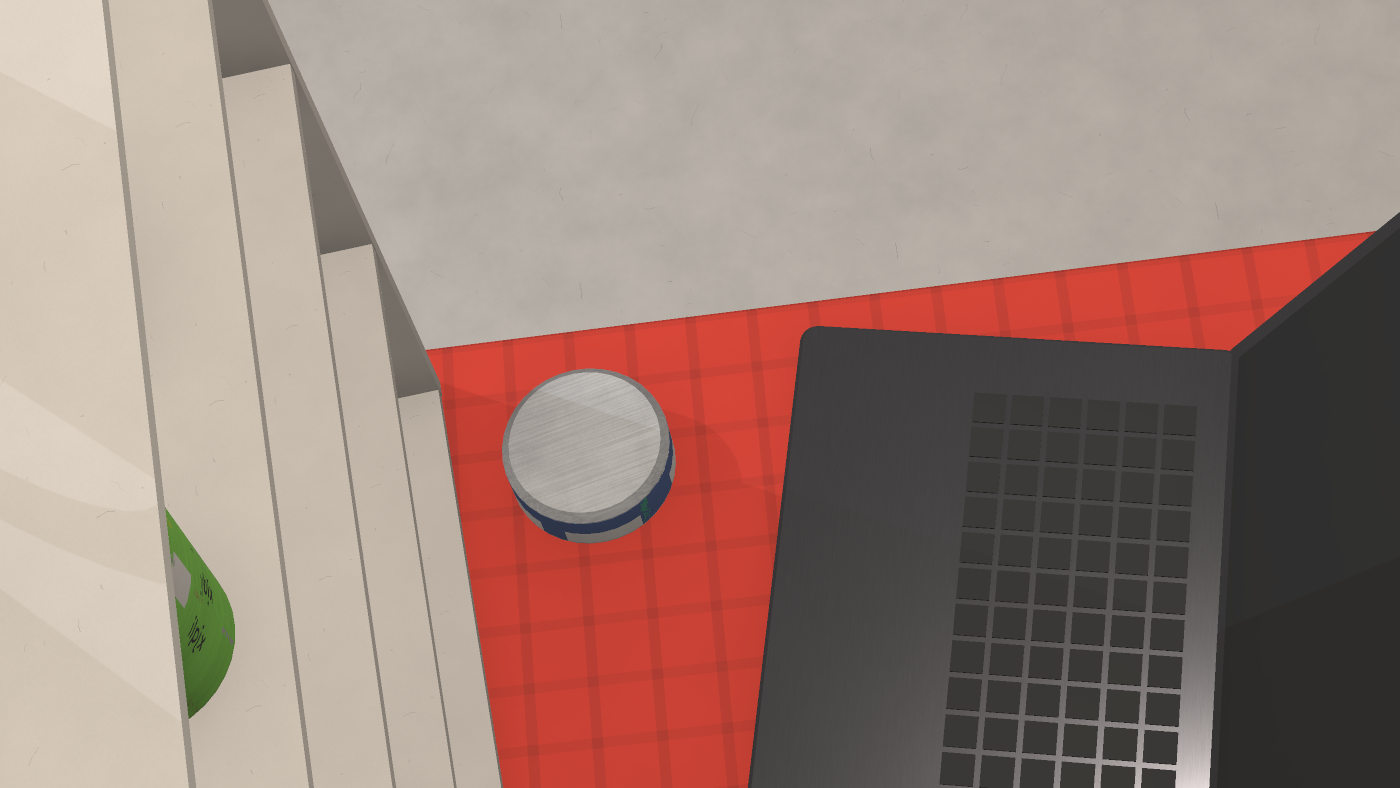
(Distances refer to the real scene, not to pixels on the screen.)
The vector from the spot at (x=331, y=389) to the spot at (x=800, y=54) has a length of 4 ft.
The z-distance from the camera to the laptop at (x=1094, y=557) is 5 ft.
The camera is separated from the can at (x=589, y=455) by 5 ft.
